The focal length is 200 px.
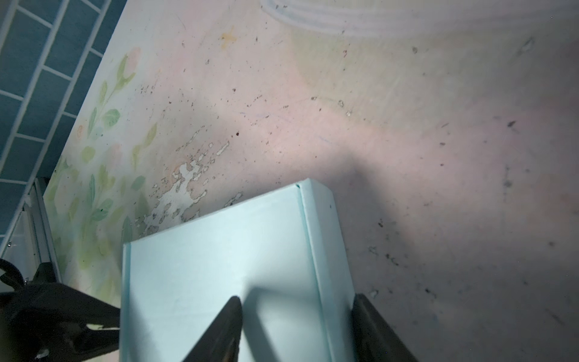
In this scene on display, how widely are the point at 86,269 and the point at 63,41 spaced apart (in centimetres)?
36.9

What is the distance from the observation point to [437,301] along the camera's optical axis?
0.10 metres

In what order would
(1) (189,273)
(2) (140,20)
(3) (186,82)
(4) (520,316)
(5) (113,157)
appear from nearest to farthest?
(4) (520,316)
(1) (189,273)
(3) (186,82)
(5) (113,157)
(2) (140,20)

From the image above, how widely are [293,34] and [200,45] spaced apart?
0.12 metres

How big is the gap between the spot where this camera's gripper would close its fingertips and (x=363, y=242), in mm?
51

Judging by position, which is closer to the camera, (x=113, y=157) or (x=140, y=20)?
(x=113, y=157)

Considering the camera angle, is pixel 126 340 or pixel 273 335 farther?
pixel 126 340

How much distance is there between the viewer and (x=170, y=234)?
0.13 metres

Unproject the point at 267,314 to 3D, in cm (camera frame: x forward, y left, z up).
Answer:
(9.2, 1.2, -5.3)

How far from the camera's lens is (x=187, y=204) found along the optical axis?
191mm

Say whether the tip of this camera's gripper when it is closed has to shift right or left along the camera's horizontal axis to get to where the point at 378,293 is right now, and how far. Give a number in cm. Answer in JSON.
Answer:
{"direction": "right", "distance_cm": 4.6}

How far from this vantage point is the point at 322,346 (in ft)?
0.26

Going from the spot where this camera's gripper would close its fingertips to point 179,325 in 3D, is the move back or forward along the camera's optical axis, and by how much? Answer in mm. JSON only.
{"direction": "forward", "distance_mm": 22}

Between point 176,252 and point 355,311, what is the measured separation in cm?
10.8

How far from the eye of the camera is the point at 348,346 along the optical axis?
81 mm

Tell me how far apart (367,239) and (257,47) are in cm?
17.3

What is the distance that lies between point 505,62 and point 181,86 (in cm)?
26.4

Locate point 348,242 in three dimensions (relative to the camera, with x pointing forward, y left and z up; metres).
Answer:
(0.121, -0.032, -0.029)

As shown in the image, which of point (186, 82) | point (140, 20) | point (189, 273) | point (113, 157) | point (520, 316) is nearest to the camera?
point (520, 316)

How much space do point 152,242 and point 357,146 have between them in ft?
0.49

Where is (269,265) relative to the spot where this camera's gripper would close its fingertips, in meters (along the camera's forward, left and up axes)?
(0.001, 0.010, 0.017)

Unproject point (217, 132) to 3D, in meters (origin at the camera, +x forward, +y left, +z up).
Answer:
(0.187, 0.070, 0.048)

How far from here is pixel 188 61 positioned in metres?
0.23

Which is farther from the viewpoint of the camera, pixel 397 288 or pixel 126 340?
pixel 126 340

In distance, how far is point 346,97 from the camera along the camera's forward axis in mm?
135

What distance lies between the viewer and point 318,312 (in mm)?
82

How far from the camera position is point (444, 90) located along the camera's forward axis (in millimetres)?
110
